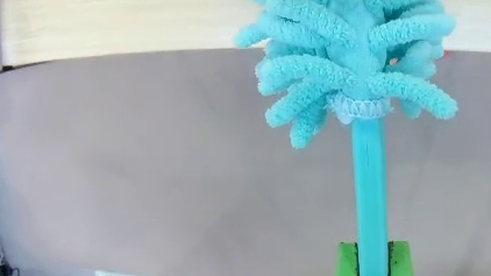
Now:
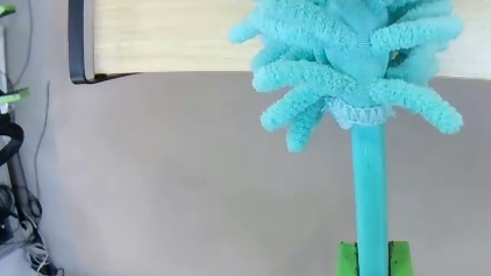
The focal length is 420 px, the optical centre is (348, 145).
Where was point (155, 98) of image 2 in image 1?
[80, 88]
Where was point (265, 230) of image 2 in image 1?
[184, 207]
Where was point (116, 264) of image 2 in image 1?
[55, 250]
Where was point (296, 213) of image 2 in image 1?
[210, 190]
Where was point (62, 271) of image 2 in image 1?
[17, 271]
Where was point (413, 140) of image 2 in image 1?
hidden
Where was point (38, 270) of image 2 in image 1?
out of view
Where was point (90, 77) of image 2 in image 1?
out of view
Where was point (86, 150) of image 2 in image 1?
[23, 141]
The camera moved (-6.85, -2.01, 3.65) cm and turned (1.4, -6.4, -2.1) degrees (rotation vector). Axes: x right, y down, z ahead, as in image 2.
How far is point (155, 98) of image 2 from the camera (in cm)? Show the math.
Same point in image 1: (80, 88)
Lens distortion: too large to triangulate
Depth by eye: about 57.0 cm
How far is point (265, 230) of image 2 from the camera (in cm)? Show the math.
Same point in image 1: (184, 207)
Lens distortion: too large to triangulate
Depth by eye: about 60.5 cm
